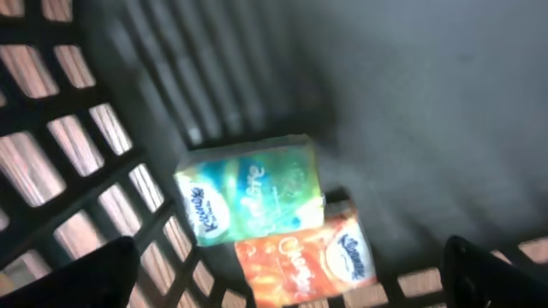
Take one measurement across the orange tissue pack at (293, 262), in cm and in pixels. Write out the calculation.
True span ≈ 7.1 cm
Edge pixels: (246, 279), (364, 239)
Apparent span = √((364 − 246)² + (279 − 239)²) = 125 px
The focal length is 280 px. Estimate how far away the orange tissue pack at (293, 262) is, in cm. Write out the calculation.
Distance from the camera = focal length × true span ÷ apparent span = 280 × 7.1 ÷ 125 = 15.9 cm
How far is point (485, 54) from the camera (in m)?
0.141
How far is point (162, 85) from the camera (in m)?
0.150
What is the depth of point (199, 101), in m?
0.153
